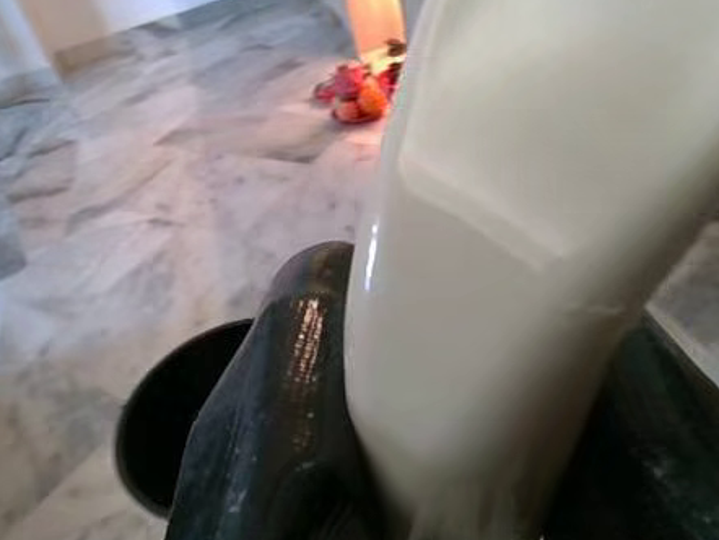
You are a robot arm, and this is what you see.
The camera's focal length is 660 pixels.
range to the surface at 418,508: 62 mm.
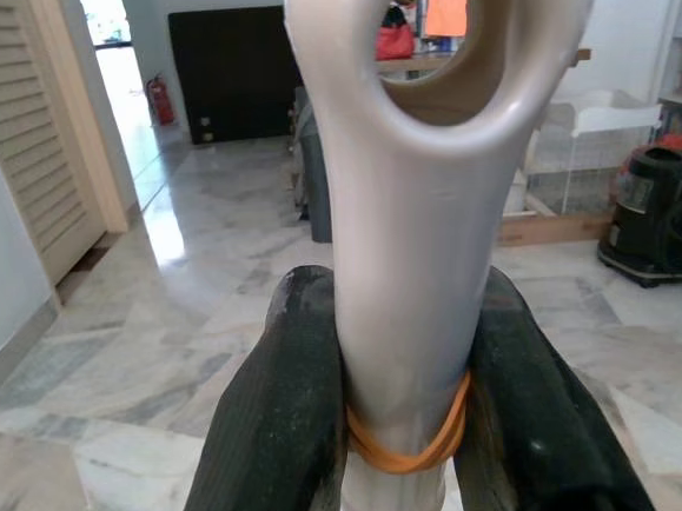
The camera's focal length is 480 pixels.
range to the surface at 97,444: 1141 mm.
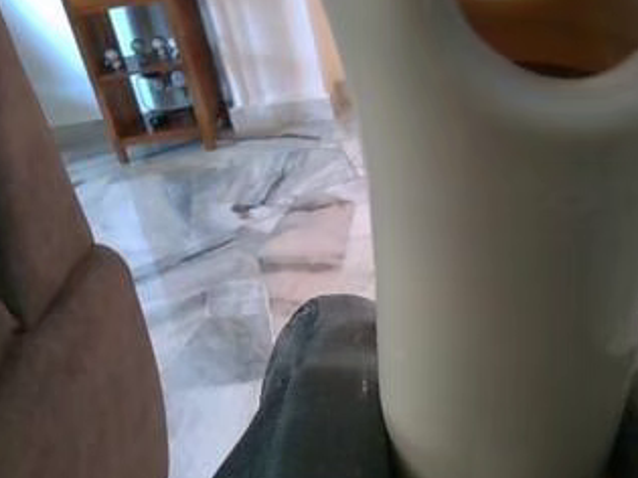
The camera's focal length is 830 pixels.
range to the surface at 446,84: 70 mm.
